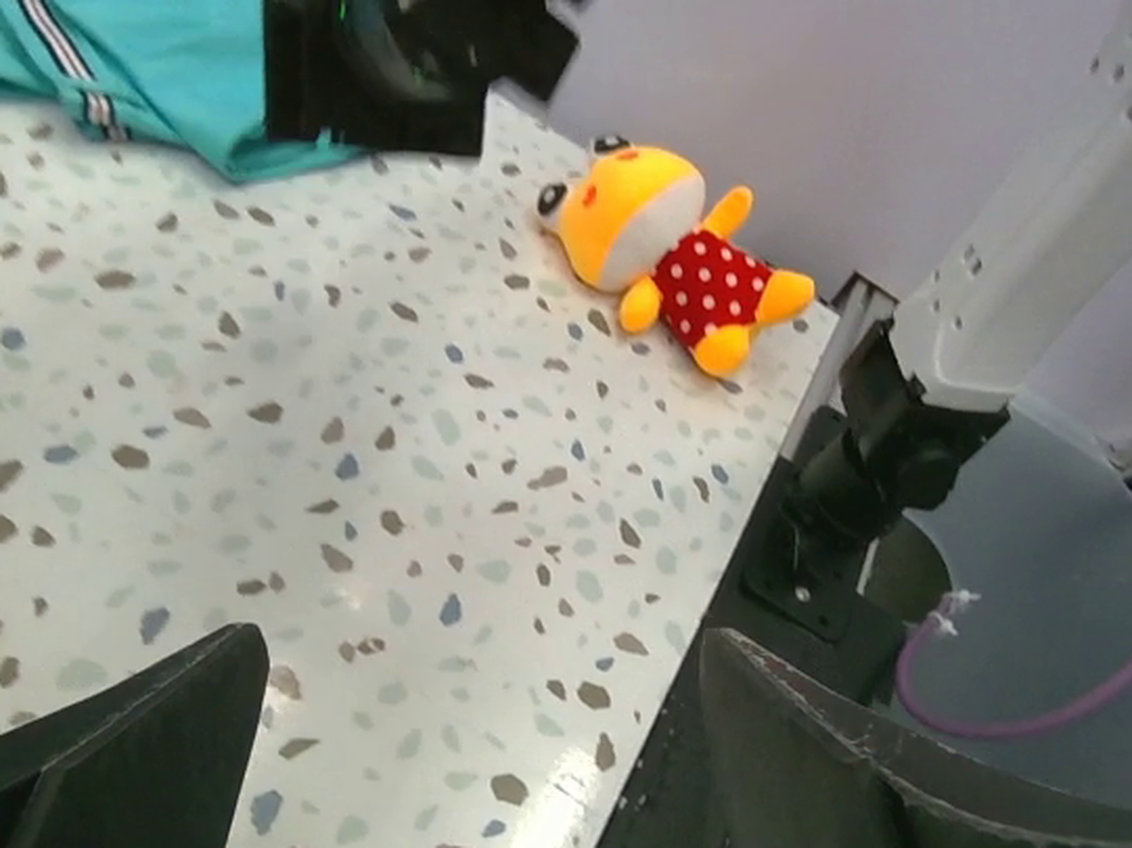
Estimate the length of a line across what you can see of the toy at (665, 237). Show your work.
Physical size ≈ 17.4 cm
Endpoints: (595, 158), (753, 334)
Size in pixels = √((753 − 595)² + (334 − 158)²) = 237 px
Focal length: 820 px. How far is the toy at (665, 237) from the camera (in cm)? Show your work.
Distance = focal length × physical size ÷ size in pixels = 820 × 17.4 ÷ 237 = 60.2 cm
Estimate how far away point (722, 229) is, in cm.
60.5
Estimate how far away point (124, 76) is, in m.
0.54
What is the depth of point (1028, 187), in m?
0.35
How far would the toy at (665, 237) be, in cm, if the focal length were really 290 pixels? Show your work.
Distance = focal length × physical size ÷ size in pixels = 290 × 17.4 ÷ 237 = 21.3 cm
